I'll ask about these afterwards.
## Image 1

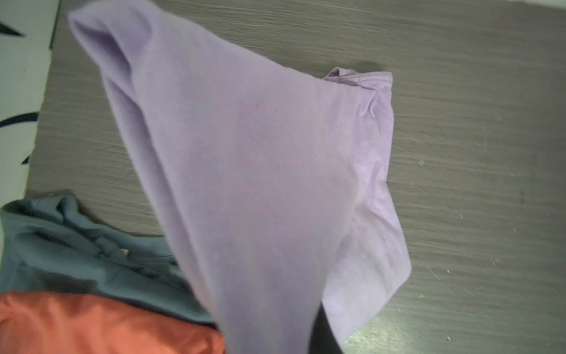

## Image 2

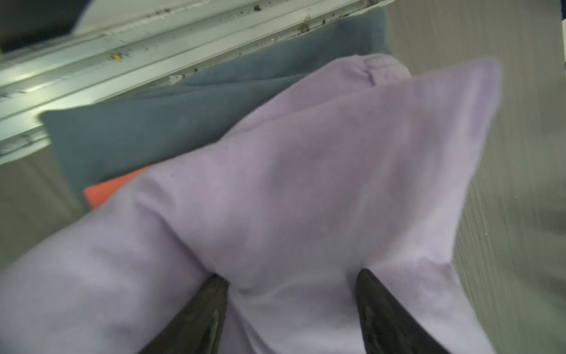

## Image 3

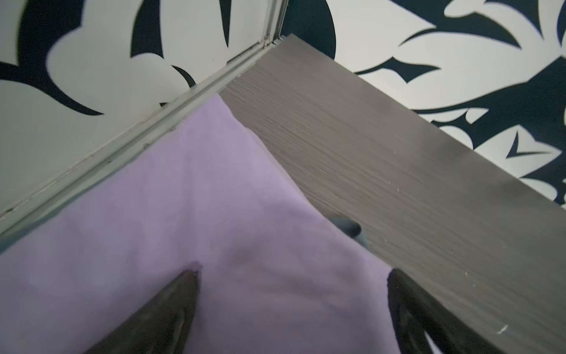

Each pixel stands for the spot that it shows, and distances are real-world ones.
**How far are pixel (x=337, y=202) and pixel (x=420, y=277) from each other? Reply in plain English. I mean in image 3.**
It comes to 119 millimetres.

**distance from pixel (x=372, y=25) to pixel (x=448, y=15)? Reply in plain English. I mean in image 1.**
Around 100 millimetres, point to point.

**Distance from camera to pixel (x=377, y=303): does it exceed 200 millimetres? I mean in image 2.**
No

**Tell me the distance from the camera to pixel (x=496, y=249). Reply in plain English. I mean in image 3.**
Close to 290 millimetres.

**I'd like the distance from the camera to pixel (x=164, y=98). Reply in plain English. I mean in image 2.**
Maybe 105 millimetres.

